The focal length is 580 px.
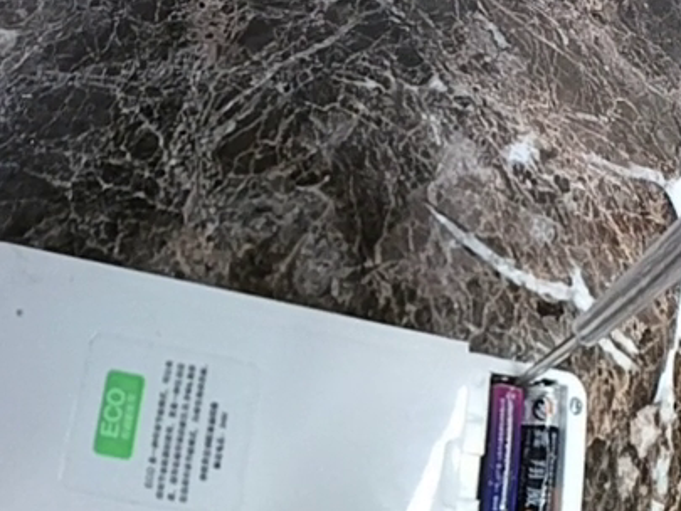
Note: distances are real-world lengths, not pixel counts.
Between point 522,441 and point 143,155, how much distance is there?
10.6cm

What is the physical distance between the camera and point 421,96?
15.8cm

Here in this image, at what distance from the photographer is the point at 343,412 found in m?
0.103

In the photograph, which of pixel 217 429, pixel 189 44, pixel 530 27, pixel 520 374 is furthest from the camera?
pixel 530 27

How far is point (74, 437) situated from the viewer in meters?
0.087

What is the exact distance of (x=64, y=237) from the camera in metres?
0.117

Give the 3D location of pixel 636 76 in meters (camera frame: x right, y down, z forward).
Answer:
(0.112, -0.068, 0.193)

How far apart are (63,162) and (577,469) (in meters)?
0.137

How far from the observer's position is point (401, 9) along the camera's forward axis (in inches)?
6.69

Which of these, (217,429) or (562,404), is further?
(562,404)

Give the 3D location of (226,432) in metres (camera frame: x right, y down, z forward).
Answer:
(-0.020, 0.031, 0.095)

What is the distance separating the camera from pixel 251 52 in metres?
0.149

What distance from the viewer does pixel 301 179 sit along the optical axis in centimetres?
13.8

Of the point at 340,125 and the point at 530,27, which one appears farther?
the point at 530,27

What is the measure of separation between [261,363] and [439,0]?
0.446 ft

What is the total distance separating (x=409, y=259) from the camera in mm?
137

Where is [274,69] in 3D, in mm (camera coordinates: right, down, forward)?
(-17, -50, 148)

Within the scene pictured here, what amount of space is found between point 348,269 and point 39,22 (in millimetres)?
109

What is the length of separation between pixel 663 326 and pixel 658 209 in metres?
0.040

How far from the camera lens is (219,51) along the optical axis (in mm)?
146

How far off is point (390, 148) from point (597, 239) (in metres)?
0.066

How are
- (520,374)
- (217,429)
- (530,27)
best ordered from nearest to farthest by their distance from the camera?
(217,429) < (520,374) < (530,27)

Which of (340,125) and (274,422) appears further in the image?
(340,125)
